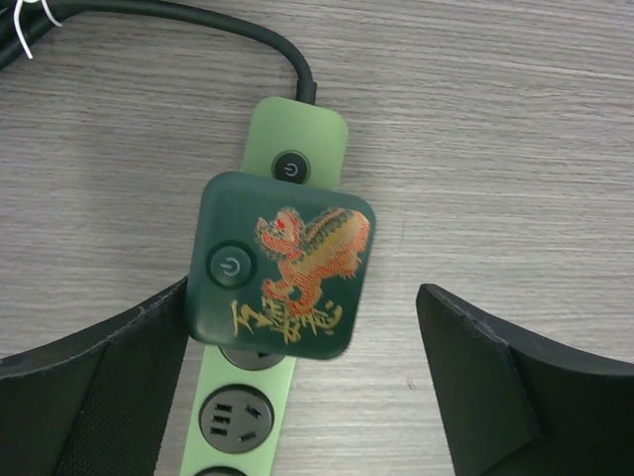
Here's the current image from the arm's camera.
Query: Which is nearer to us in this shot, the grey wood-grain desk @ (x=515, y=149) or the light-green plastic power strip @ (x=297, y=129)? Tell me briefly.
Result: The light-green plastic power strip, it seems.
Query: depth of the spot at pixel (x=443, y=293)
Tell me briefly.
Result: That's 13.0 cm.
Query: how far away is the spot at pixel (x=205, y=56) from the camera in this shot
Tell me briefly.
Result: The depth is 20.1 cm.
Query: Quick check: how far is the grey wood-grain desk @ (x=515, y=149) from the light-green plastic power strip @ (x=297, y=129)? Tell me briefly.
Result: About 13.1 cm apart.
